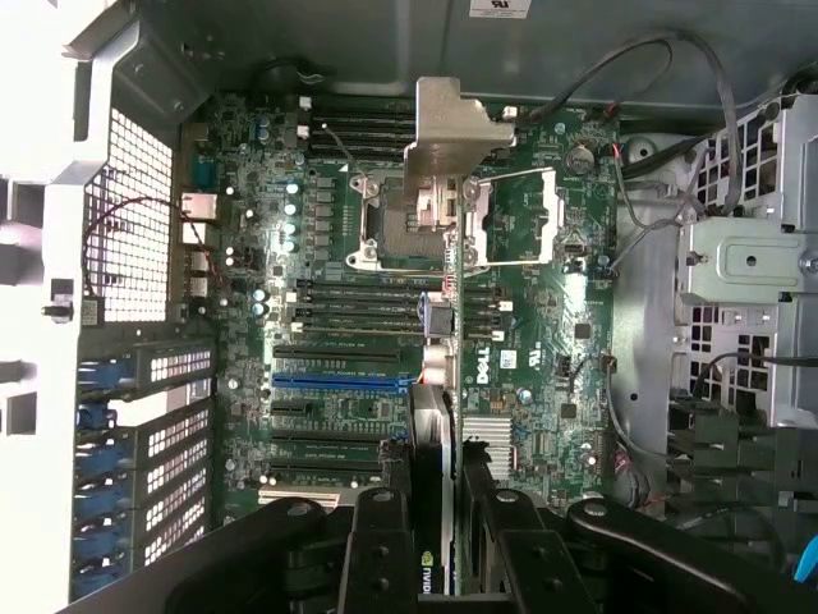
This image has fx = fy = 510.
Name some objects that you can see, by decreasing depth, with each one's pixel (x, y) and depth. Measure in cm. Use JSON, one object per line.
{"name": "green motherboard", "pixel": [322, 262], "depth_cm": 36.0}
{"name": "silver heatsink", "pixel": [495, 431], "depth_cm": 35.7}

